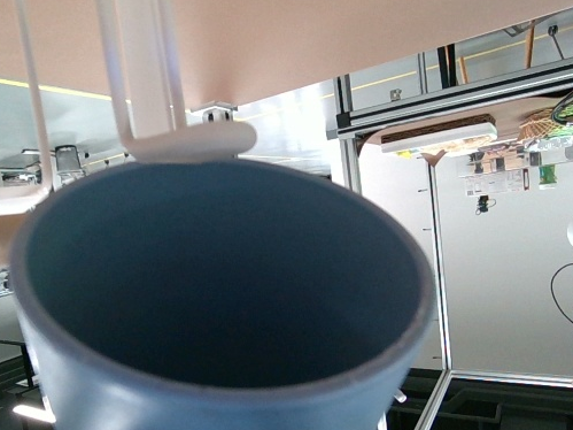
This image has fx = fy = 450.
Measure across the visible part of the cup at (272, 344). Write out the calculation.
Physical size: about 6.0 cm
Edges: (28, 344), (418, 344)
Size in pixels = 418 - 28 = 390 px
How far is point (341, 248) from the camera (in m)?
0.106
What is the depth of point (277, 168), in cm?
10.6
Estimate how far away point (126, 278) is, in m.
0.109
